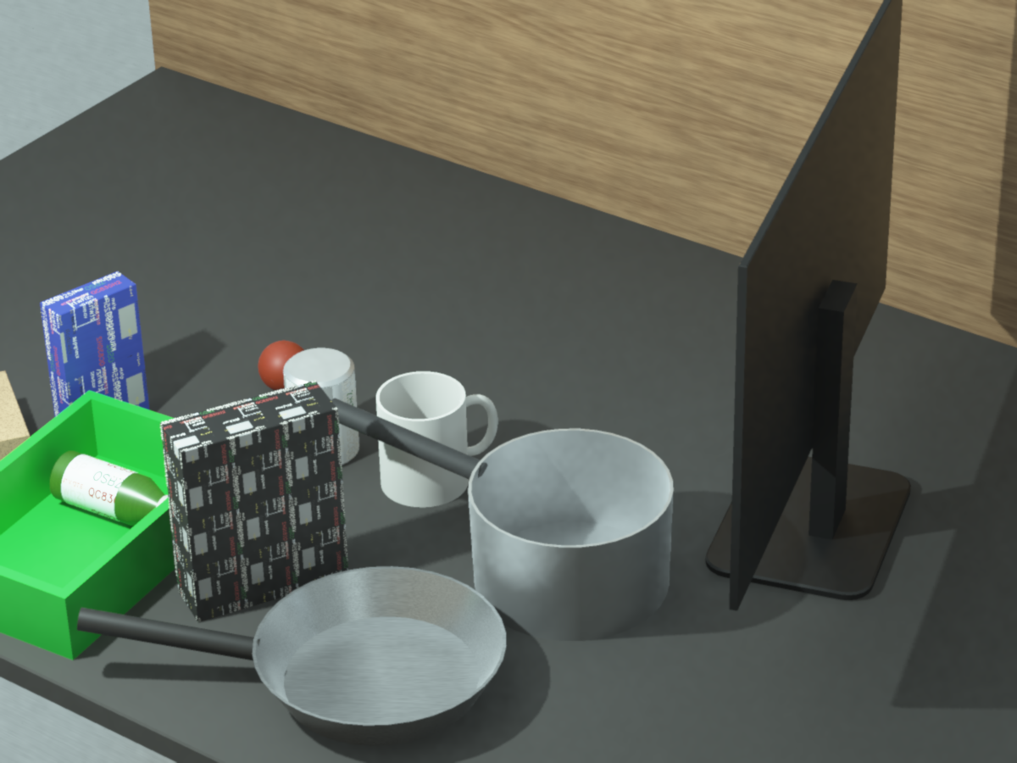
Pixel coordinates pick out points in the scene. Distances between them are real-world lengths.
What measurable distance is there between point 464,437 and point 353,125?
2.667 ft

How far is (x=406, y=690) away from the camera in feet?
8.923

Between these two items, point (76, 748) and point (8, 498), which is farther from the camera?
point (76, 748)

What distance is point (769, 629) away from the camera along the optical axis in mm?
2792

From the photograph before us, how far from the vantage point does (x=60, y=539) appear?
293.5cm

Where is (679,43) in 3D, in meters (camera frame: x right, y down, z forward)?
(0.195, -0.386, 3.287)

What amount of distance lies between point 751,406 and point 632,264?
0.849 metres

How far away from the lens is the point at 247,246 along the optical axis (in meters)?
3.427

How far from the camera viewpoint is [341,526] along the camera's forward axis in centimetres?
283.9

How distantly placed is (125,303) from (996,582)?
3.115ft

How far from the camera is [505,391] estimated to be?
3.153 m

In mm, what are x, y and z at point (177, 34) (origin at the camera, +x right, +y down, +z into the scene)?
(-435, -456, 3779)

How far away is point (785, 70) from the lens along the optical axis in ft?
10.549

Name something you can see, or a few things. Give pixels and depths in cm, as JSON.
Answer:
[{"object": "monitor", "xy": [815, 351], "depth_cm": 278.5}, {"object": "bottle", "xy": [104, 488], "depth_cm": 293.2}]

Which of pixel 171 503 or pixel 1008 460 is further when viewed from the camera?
pixel 1008 460

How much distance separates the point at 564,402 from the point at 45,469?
1.858ft

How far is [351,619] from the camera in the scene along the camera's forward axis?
2.810 metres

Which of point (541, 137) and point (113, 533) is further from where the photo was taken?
point (541, 137)
